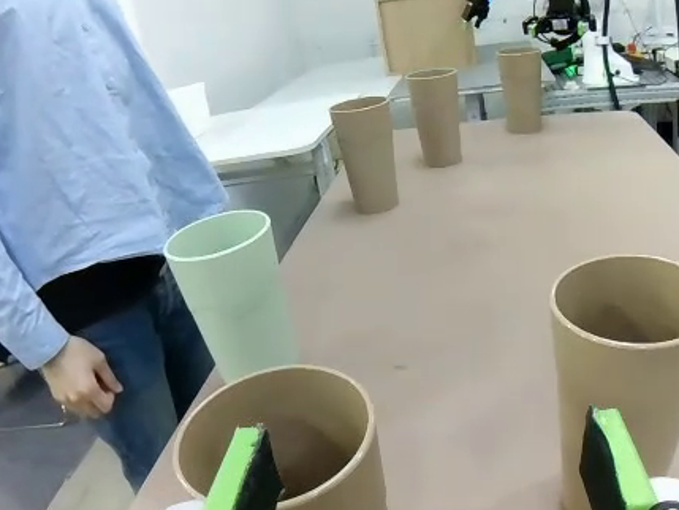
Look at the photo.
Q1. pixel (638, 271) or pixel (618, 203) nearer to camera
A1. pixel (638, 271)

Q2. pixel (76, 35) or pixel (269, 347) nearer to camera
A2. pixel (269, 347)

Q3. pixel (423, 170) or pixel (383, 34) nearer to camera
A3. pixel (423, 170)

